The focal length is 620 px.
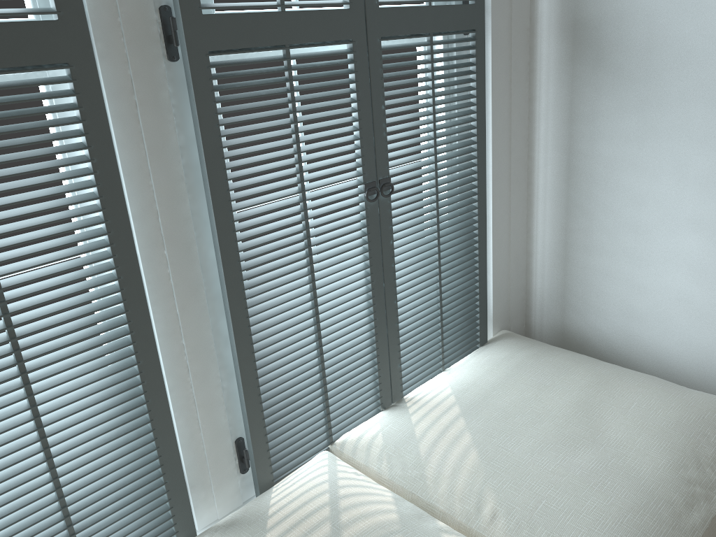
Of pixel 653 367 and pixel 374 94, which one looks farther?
pixel 653 367

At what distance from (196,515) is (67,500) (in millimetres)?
333

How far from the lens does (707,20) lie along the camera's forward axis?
1.44 metres

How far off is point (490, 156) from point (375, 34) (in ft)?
1.92

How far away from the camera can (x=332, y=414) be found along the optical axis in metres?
1.49

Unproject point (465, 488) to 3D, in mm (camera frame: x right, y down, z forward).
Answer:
(223, 458, 1291)

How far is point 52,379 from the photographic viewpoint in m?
1.01

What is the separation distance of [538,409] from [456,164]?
648 mm

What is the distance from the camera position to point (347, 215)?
1.38m

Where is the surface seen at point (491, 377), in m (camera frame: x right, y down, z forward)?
(0.35, 0.29, 1.64)

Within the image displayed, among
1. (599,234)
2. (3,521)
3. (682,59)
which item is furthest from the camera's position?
(599,234)

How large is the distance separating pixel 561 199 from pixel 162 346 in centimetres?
123

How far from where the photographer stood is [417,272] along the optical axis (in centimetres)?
162

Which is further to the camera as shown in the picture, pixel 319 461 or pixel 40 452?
pixel 319 461

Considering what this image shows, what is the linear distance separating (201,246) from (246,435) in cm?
42

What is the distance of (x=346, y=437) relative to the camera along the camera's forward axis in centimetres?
151

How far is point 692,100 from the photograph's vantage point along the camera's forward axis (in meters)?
1.52

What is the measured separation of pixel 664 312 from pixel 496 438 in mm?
676

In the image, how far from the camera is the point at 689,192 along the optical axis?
1585mm

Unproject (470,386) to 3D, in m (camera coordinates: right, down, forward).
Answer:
(0.29, 0.31, 1.62)

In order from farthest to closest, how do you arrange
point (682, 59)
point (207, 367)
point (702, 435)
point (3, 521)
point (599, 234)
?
1. point (599, 234)
2. point (682, 59)
3. point (702, 435)
4. point (207, 367)
5. point (3, 521)

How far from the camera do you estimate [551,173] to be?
1.85 metres

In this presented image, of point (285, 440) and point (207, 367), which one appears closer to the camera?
point (207, 367)
